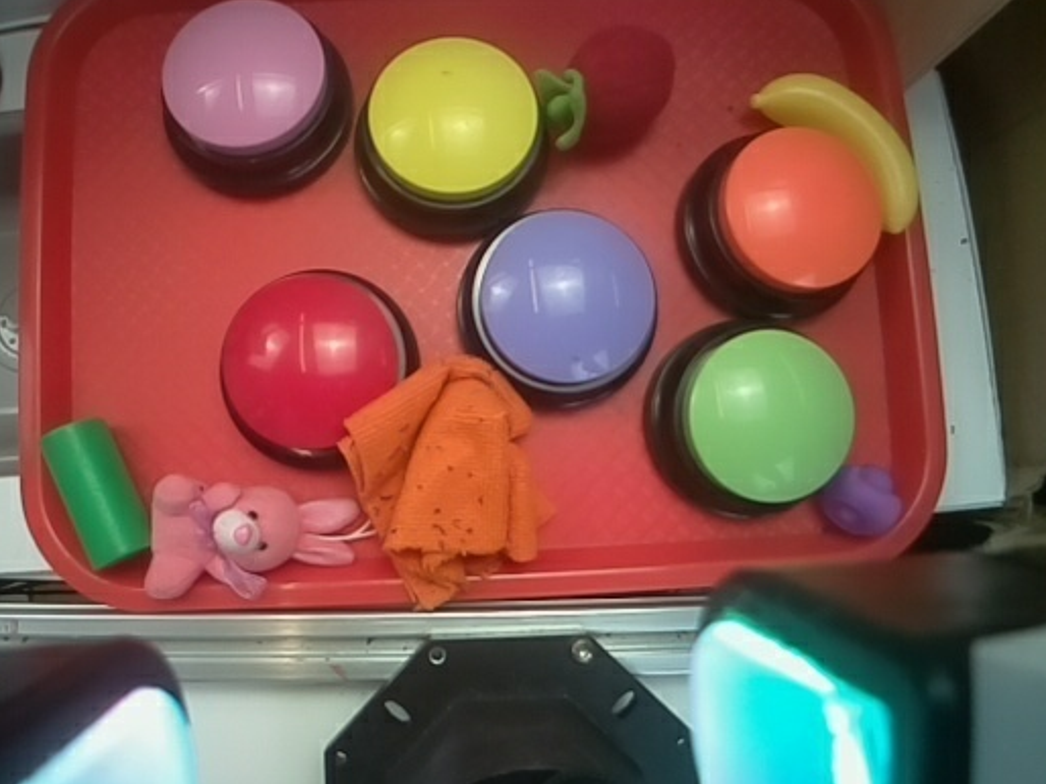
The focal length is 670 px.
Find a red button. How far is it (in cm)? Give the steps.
Position in the image: (310, 355)
Edges: (244, 432), (369, 285)
Span in the image = sqrt((369 - 244)^2 + (432 - 285)^2) = 193 px
Real span ≈ 8.2 cm
Distance from the camera = focal length * real span / span in the image = 670 * 8.2 / 193 = 28.5 cm
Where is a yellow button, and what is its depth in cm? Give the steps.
Position in the image: (448, 123)
Edges: (367, 118), (538, 118)
Span in the image = 538 - 367 = 171 px
Real span ≈ 7.2 cm
Distance from the camera = focal length * real span / span in the image = 670 * 7.2 / 171 = 28.2 cm
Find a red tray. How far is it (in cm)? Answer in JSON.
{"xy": [106, 330], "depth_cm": 30.3}
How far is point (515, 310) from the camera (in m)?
0.276
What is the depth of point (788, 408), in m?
0.266
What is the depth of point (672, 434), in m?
0.283
